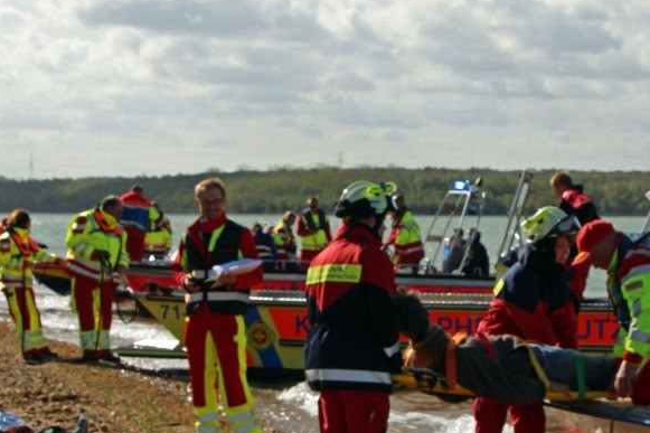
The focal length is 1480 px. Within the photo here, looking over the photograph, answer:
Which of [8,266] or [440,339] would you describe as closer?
[440,339]

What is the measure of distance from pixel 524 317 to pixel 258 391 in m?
7.92

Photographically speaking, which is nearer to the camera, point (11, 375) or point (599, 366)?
point (599, 366)

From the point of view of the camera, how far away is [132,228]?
2644 centimetres

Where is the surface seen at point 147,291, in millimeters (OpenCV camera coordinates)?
(-2044, 865, 17154)

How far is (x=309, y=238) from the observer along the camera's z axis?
24524 millimetres

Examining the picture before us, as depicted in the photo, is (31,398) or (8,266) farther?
(8,266)

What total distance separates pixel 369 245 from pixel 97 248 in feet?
30.0

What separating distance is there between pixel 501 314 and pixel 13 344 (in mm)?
12072

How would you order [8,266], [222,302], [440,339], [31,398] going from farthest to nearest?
1. [8,266]
2. [31,398]
3. [222,302]
4. [440,339]

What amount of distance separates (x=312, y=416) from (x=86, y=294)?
3.44 meters

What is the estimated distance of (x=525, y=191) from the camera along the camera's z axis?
20042 millimetres

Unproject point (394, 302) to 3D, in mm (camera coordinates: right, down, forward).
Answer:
(341, 424, 7275)

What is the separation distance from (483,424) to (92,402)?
5.41m

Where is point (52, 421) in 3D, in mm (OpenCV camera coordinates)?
(-2102, 1580, 11496)

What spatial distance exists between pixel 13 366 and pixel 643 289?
953 centimetres

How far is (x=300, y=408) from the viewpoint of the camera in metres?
14.5

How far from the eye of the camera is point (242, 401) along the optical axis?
33.2 feet

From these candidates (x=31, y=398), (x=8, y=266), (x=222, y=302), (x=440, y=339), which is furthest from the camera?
(x=8, y=266)

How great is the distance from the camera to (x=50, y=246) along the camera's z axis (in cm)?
6666

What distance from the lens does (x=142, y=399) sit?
13.4m

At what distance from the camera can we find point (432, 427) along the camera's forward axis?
13548mm

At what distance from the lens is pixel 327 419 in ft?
24.0
